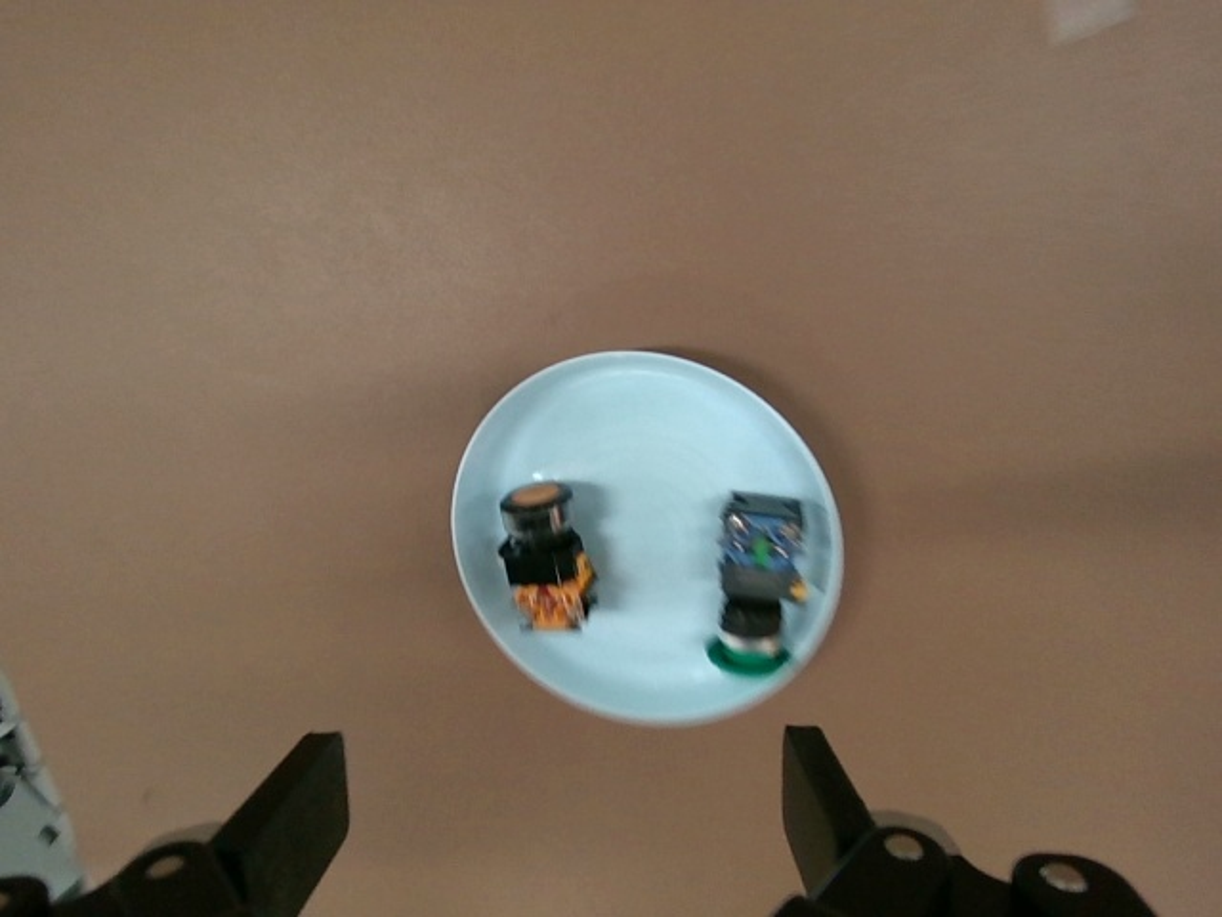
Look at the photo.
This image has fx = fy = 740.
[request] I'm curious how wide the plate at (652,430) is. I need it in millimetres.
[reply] Around 187 mm
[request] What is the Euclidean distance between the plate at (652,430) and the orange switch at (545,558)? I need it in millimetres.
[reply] Around 78 mm
